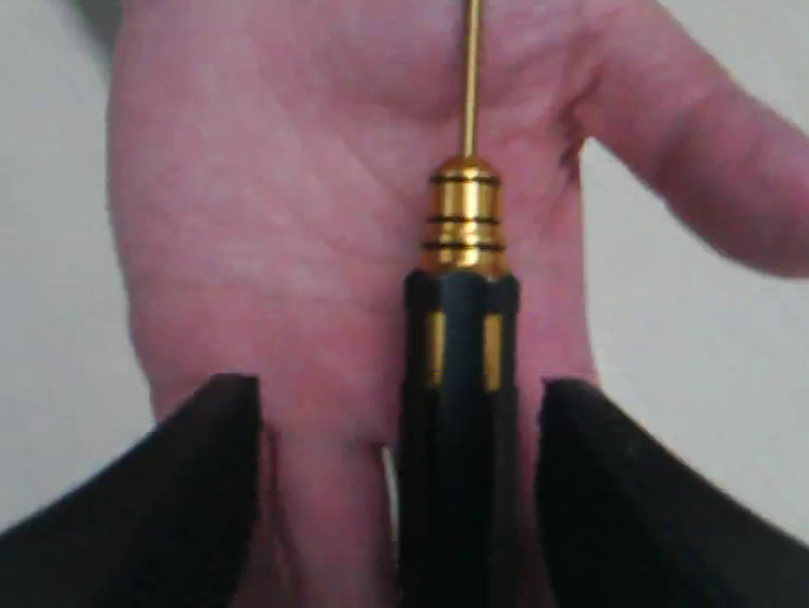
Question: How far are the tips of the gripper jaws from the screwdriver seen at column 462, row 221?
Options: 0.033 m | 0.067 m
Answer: 0.033 m

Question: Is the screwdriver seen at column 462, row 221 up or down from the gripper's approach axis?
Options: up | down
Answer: up

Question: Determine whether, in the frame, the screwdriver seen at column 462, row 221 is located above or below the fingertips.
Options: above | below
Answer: above

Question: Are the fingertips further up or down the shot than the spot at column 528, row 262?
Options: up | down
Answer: down

